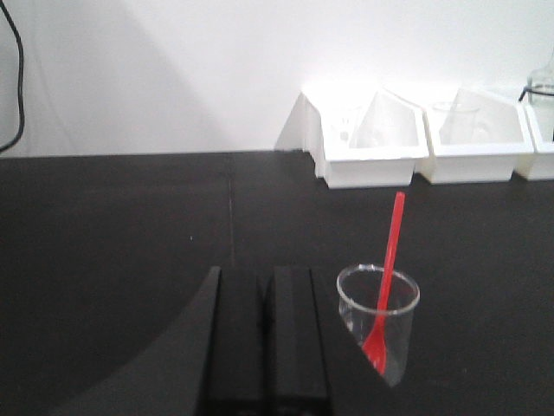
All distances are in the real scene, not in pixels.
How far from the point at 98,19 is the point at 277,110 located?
1.109 ft

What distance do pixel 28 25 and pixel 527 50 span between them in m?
0.883

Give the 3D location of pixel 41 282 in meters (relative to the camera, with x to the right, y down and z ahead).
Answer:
(-0.224, 0.093, 0.426)

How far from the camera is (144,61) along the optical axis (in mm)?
743

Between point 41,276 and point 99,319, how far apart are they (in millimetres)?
105

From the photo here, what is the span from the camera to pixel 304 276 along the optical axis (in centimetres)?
10.6

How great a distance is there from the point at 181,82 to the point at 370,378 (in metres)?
0.745

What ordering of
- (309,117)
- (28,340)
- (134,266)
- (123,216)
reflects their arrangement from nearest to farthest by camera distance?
(28,340), (134,266), (123,216), (309,117)

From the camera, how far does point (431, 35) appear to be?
0.779m

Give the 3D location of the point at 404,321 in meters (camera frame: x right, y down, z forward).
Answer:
(0.090, 0.087, 0.282)

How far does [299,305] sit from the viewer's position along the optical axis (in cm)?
9.4

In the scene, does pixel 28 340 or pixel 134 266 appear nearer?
pixel 28 340

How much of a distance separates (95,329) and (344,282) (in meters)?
0.214

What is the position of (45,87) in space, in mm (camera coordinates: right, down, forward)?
(-382, -175, 742)

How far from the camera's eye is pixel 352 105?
79.5cm

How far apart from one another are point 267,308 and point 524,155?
2.199 feet

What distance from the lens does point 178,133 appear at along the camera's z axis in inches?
31.40

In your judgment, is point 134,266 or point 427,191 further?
point 427,191

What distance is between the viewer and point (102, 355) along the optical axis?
1.103 feet

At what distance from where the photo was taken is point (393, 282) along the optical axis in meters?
0.317

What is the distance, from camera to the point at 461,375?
320 millimetres

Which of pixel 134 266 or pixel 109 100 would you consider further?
pixel 109 100

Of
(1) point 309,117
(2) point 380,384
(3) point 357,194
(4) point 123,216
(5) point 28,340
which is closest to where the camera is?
(2) point 380,384
